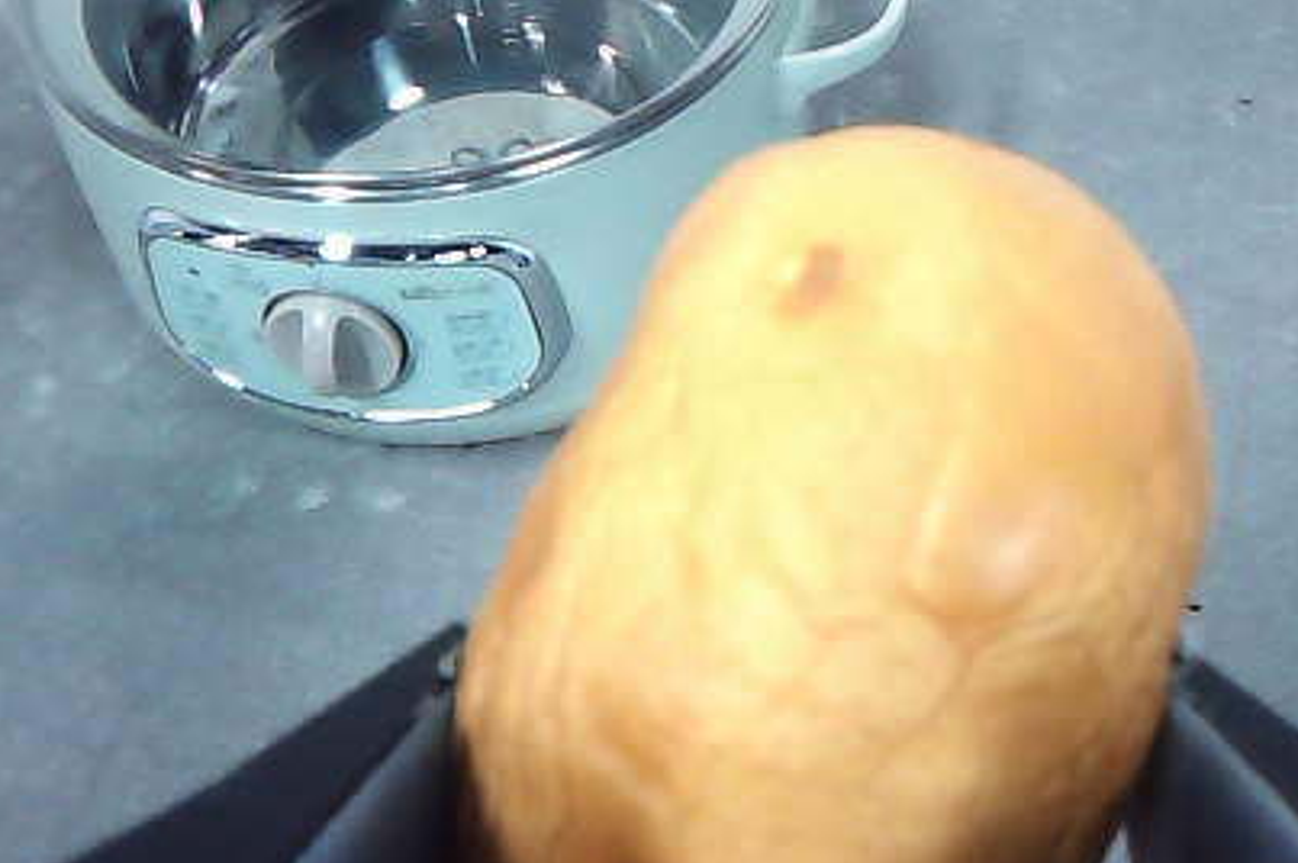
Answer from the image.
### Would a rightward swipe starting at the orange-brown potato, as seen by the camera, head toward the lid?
no

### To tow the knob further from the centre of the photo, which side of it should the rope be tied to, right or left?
left

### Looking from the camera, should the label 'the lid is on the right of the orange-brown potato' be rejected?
yes

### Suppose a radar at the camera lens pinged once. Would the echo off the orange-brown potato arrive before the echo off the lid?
yes

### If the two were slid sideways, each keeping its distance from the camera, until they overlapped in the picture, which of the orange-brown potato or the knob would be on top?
the orange-brown potato

